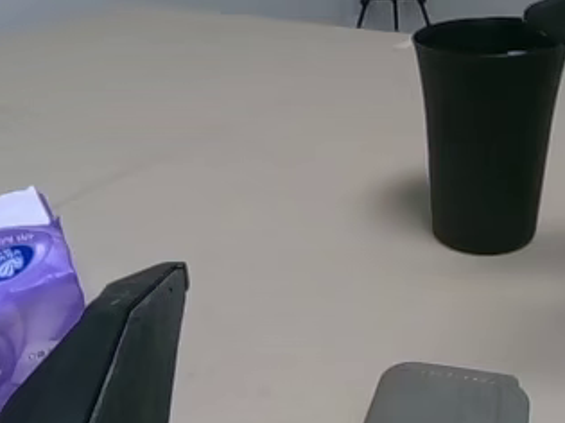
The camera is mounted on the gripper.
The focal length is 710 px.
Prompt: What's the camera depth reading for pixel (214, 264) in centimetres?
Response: 41.3

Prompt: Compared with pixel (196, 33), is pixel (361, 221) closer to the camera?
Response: yes

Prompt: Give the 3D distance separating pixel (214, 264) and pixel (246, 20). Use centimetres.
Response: 67.7

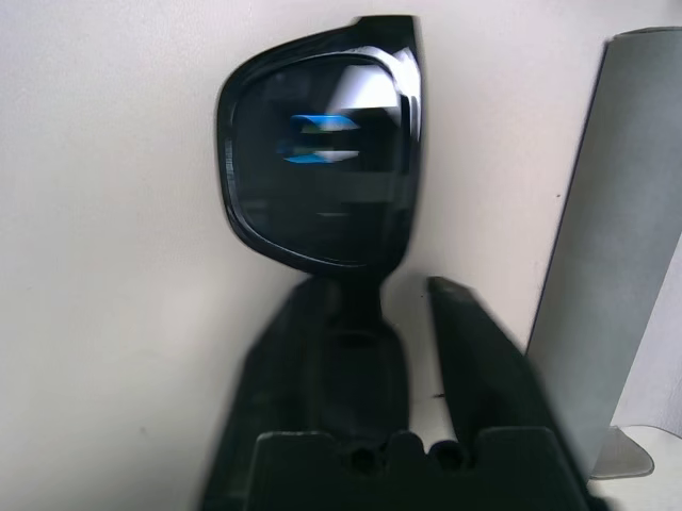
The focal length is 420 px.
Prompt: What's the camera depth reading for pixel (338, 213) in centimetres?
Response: 11.3

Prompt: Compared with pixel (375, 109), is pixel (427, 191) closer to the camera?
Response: no

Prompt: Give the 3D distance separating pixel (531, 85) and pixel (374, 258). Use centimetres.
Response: 7.0

